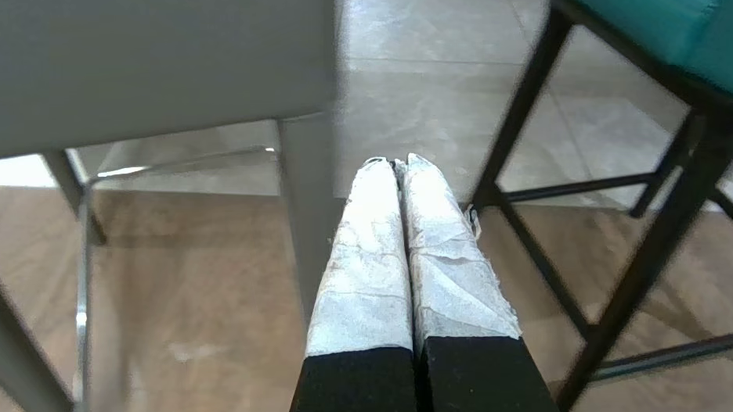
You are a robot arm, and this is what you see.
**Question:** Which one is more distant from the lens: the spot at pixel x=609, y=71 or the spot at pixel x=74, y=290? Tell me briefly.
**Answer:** The spot at pixel x=609, y=71 is the farther one.

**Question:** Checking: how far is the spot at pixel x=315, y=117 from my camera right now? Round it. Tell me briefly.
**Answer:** 16 inches or so.

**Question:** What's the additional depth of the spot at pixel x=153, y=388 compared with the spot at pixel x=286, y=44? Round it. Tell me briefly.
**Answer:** Just about 17 inches.

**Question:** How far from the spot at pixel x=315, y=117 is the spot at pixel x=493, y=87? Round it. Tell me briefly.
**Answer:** About 43 inches, straight-line.

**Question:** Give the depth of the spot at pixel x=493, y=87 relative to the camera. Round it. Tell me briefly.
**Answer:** Around 55 inches.

